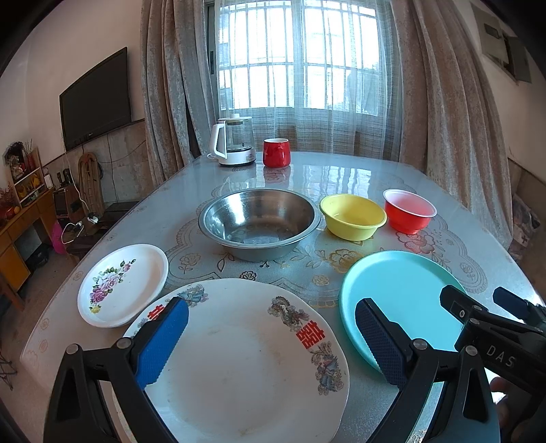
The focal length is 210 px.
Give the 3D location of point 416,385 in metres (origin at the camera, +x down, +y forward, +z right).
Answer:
(0.048, 0.042, 0.047)

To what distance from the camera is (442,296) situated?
123mm

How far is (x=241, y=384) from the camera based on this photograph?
0.148 meters

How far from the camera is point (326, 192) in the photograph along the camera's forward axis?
1.592ft

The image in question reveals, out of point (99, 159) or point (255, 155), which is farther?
point (99, 159)

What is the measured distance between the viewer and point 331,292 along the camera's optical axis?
9.55 inches

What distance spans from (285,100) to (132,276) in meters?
1.185

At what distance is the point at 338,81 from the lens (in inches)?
33.18

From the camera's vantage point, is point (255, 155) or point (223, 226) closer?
point (223, 226)

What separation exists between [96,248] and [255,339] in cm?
37.7

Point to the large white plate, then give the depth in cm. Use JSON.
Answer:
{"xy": [246, 368], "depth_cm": 16.1}

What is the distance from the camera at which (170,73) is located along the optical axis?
72.4 cm

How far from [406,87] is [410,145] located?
12.29 inches

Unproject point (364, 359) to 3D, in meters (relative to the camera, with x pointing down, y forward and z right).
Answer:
(0.119, 0.167, 0.092)

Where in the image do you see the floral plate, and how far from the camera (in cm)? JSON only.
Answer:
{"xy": [123, 285], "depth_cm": 23.9}

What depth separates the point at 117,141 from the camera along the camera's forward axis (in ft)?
3.692

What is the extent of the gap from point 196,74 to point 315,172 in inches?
33.47

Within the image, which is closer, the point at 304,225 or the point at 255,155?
the point at 304,225

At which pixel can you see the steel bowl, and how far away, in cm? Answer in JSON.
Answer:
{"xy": [259, 222], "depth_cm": 36.0}

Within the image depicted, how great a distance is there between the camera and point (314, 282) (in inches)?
10.15
